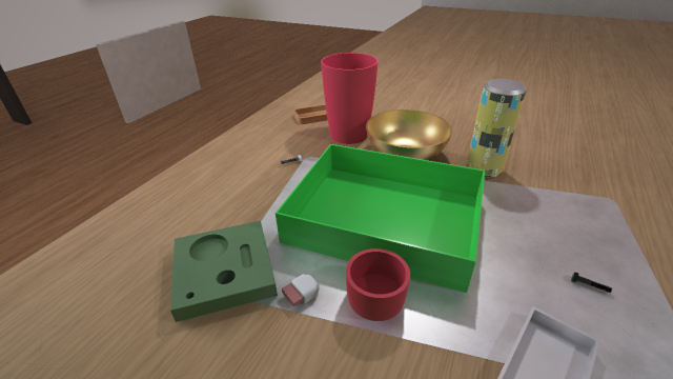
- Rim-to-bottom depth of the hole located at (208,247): 0.7 cm
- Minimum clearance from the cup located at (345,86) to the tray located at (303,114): 3.6 cm
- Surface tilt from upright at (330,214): 90°
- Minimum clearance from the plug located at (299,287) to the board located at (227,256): 0.5 cm
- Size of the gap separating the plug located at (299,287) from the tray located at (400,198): 4.1 cm
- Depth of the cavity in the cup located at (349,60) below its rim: 12.8 cm
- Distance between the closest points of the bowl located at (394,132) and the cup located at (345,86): 1.1 cm
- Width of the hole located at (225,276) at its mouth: 1.9 cm
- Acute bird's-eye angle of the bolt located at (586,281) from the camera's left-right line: 33°
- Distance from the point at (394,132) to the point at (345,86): 12.3 cm
